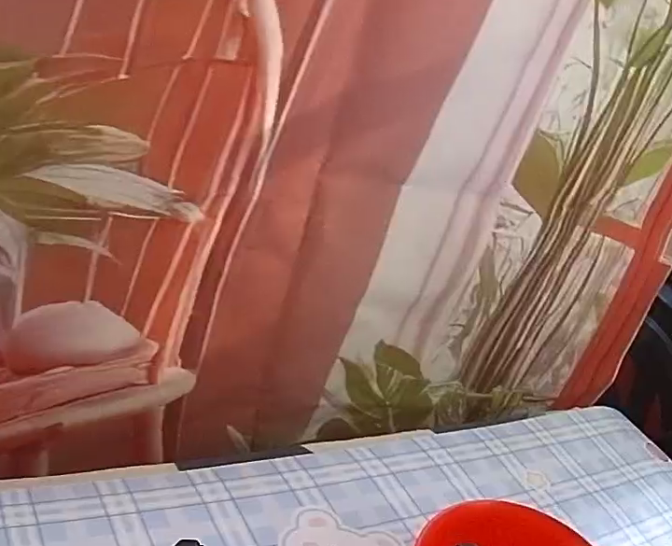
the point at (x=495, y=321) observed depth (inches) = 24
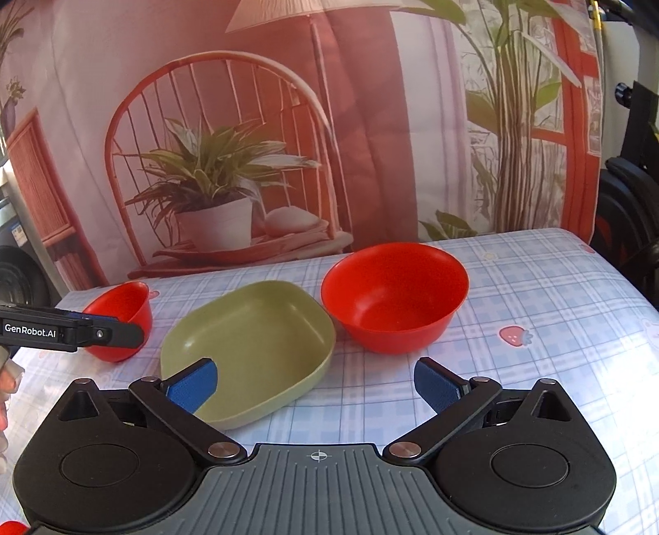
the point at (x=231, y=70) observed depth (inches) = 14
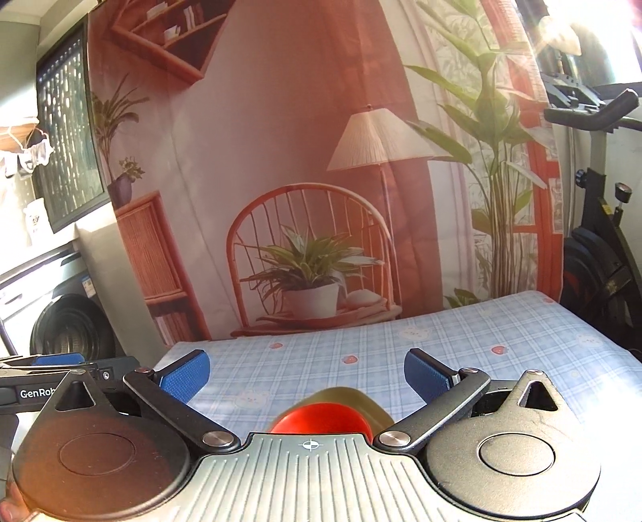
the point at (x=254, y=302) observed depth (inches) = 31
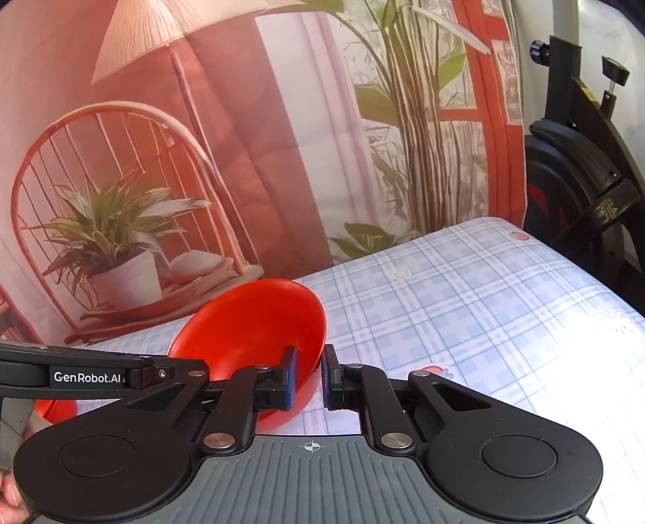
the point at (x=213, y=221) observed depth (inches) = 16
